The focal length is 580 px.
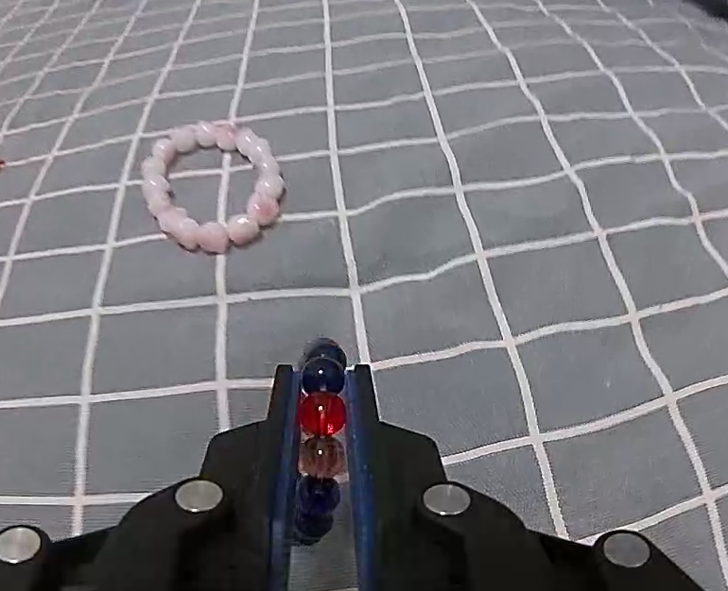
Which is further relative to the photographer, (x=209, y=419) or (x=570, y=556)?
(x=209, y=419)

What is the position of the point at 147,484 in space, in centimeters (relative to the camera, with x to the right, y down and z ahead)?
(-6.7, 6.1, 16.8)

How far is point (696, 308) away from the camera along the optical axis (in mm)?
192

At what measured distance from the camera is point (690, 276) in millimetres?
200

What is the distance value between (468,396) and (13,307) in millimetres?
180

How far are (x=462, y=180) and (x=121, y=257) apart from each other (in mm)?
145

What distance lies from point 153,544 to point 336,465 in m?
0.053

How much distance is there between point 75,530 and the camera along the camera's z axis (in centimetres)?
15.7

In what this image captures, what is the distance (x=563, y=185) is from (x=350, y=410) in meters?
0.168

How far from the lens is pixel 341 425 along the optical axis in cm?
11.2

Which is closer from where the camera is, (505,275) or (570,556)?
(570,556)

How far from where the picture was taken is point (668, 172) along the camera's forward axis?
230mm

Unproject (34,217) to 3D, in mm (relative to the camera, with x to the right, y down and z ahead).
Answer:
(-154, -34, 239)

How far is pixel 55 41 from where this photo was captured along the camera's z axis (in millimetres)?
373

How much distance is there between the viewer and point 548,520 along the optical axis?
15.7cm

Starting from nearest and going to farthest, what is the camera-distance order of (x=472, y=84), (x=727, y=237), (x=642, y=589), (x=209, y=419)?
(x=642, y=589) → (x=209, y=419) → (x=727, y=237) → (x=472, y=84)

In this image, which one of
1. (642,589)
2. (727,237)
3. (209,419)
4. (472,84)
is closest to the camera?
(642,589)

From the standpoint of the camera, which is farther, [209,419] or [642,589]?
[209,419]

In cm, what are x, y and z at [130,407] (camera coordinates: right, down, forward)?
(-7.8, 3.9, 18.4)

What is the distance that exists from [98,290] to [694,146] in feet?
0.893

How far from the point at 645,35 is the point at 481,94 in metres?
0.142

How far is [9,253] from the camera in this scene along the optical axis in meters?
0.226

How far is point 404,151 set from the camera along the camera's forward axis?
9.90 inches
